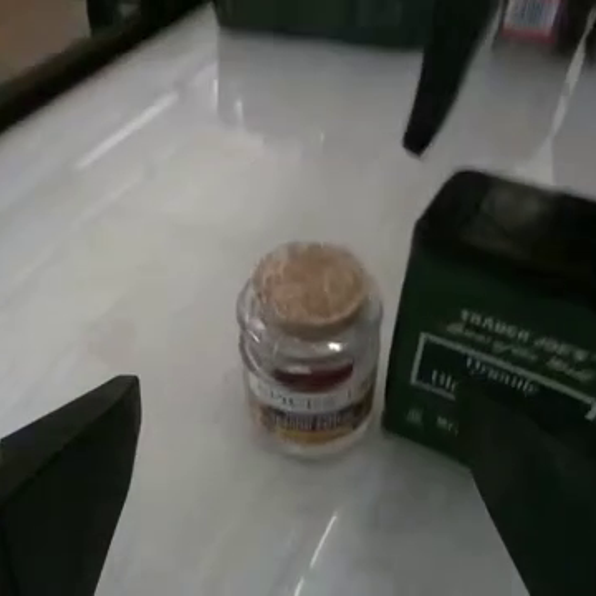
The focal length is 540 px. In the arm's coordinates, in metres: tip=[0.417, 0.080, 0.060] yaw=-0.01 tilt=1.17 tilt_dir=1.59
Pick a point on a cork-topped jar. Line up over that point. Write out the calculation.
Cork-topped jar: at (308, 346)
Spot straight below the gripper: (299, 536)
Offset right in the picture: about 0.004 m
Offset up in the picture: about 0.023 m
Picture right, in the arm's axes = (cos(yaw), sin(yaw)) = (cos(-0.01), sin(-0.01)) = (1.000, -0.010)
Picture up, in the arm's axes = (-sin(yaw), cos(yaw)) = (0.010, 1.000)
Move = offset right * picture right + offset up * picture up = 0.004 * (1.000, -0.010) + 0.023 * (0.010, 1.000) = (0.004, 0.023) m
Target = tip + move = (0.417, 0.080) + (0.004, 0.023) = (0.421, 0.103) m
Length of the move = sqrt(0.004^2 + 0.023^2) = 0.023 m
Lined up before moving (within 0.02 m)? 0.023 >= 0.02, so no
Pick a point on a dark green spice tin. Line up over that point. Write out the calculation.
Dark green spice tin: at (553, 315)
Spot straight below the gripper: (299, 536)
Offset right in the picture: about 0.050 m
Offset up in the picture: about 0.007 m
Picture right, in the arm's axes = (cos(yaw), sin(yaw)) = (cos(-0.01), sin(-0.01)) = (1.000, -0.010)
Picture up, in the arm's axes = (-sin(yaw), cos(yaw)) = (0.010, 1.000)
Move = offset right * picture right + offset up * picture up = 0.050 * (1.000, -0.010) + 0.007 * (0.010, 1.000) = (0.050, 0.007) m
Target = tip + move = (0.417, 0.080) + (0.050, 0.007) = (0.467, 0.087) m
Length of the move = sqrt(0.050^2 + 0.007^2) = 0.050 m
Lined up before moving (within 0.02 m)? 0.050 >= 0.02, so no
